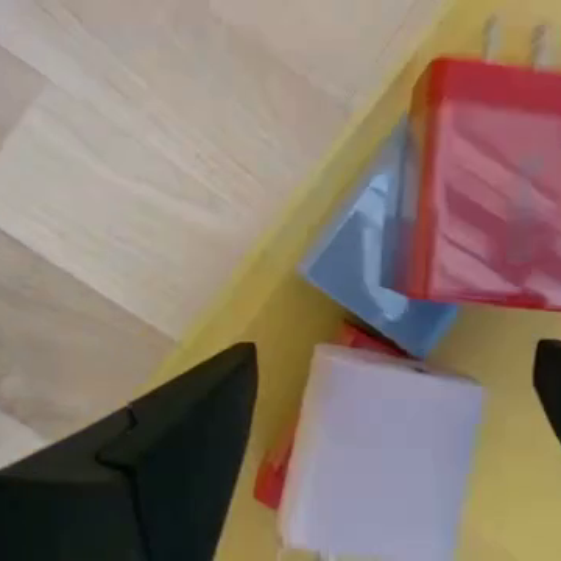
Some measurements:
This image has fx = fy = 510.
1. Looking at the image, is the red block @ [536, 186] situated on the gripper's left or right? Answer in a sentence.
Horizontally, the red block @ [536, 186] is offset from the gripper to the right.
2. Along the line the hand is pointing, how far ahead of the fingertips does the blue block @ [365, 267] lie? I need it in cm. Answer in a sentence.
Depth-wise, along the approach, the blue block @ [365, 267] lies in front of the fingers by 3.0 cm.
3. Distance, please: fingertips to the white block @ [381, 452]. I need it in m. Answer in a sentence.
Right now, the white block @ [381, 452] is 0.021 m from the gripper tips.
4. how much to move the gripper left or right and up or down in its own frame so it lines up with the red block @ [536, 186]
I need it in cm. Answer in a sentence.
The alignment correction needed for the red block @ [536, 186] in the tool frame is 3.0 cm right and 3.5 cm up.
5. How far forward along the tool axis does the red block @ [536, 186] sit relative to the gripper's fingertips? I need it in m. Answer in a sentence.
To be level with the red block @ [536, 186], the gripper must still advance 0.017 m.
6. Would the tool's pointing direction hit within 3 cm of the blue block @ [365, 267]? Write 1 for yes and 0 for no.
1
